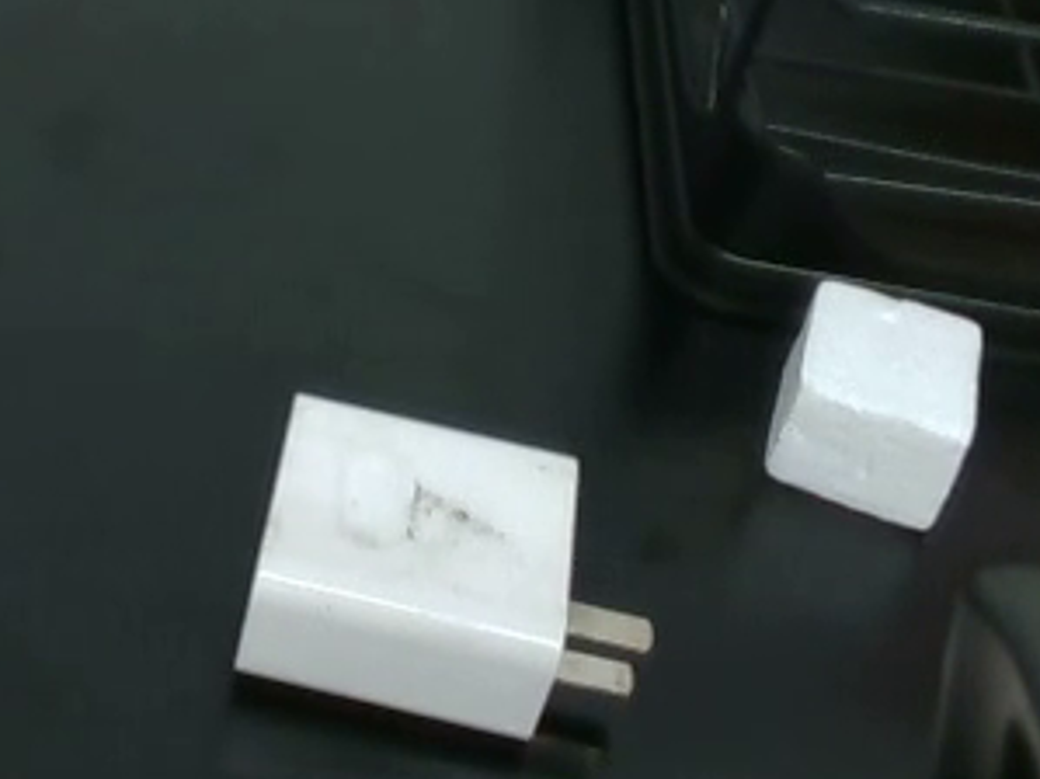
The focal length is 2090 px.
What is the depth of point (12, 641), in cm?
36.0
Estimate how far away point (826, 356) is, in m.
0.421
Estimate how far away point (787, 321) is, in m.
0.457
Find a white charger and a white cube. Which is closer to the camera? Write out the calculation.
White charger: pixel (412, 579), depth ≈ 35.0 cm
White cube: pixel (874, 422), depth ≈ 40.9 cm
Comparison: 35.0 < 40.9
Answer: white charger
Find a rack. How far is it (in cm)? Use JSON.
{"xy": [881, 99], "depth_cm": 51.7}
